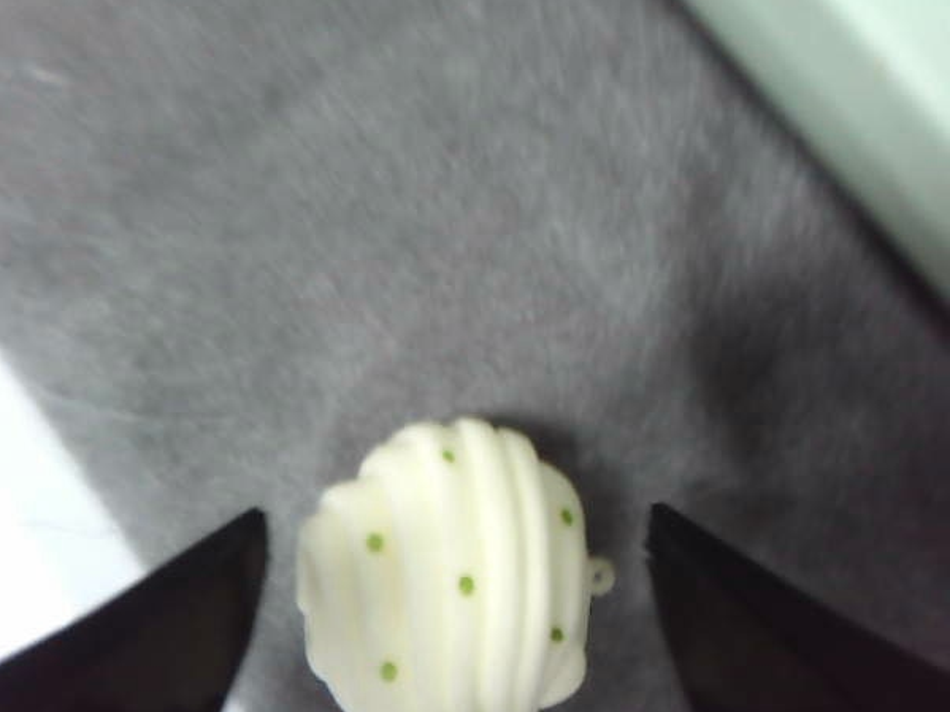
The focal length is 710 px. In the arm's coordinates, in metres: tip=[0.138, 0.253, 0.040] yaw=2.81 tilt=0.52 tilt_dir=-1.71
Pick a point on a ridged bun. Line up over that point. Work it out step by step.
Ridged bun: at (452, 574)
Where the gripper would land: (460, 530)
Gap right in the image ≈ 0.000 m
Gap up in the image ≈ -0.006 m
Image right, in the arm's axes = (cos(yaw), sin(yaw)) = (cos(2.81), sin(2.81)) = (-0.946, 0.326)
Image up, in the arm's axes = (-sin(yaw), cos(yaw)) = (-0.326, -0.946)
Move = gap right × image right + gap up × image up = 0.000 × (-0.946, 0.326) + (-0.006) × (-0.326, -0.946) = (0.002, 0.006) m
New position = tip + move = (0.138, 0.253) + (0.002, 0.006) = (0.140, 0.259) m
Distance to move = √(0.002² + 0.006²) = 0.006 m
Lined up before the move (within 0.02 m)? 0.006 < 0.02, so yes
